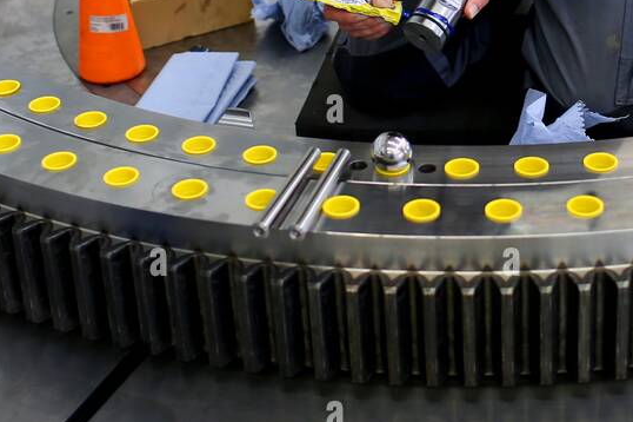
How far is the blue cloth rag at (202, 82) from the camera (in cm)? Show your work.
Edge pixels: (149, 84), (248, 92)
Physical size ≈ 14.5 cm
Size in pixels = √((248 - 149)² + (92 - 84)²) = 99 px
Focal length ≈ 1340 px
Depth = focal length · physical size / size in pixels = 1340 · 14.5 / 99 = 196.3 cm
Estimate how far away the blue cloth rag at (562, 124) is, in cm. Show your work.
Edge pixels: (525, 97), (610, 122)
Physical size ≈ 11.0 cm
Size in pixels = √((610 - 525)² + (122 - 97)²) = 89 px
Depth = focal length · physical size / size in pixels = 1340 · 11.0 / 89 = 165.6 cm
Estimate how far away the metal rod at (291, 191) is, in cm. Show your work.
Edge pixels: (318, 147), (258, 236)
Physical size ≈ 10.7 cm
Size in pixels = √((318 - 258)² + (236 - 147)²) = 107 px
Depth = focal length · physical size / size in pixels = 1340 · 10.7 / 107 = 134.0 cm
